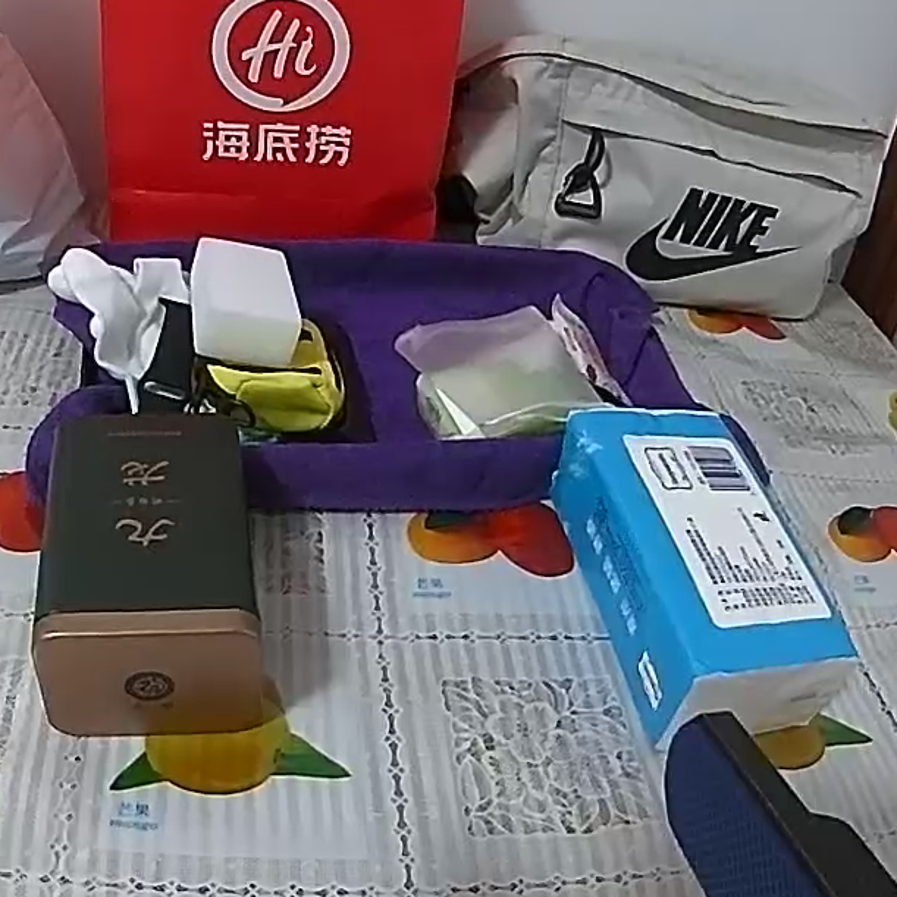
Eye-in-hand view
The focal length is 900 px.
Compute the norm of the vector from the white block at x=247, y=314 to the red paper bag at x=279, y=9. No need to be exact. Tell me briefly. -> Roughly 21 centimeters in a straight line.
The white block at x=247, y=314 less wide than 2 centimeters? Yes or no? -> No
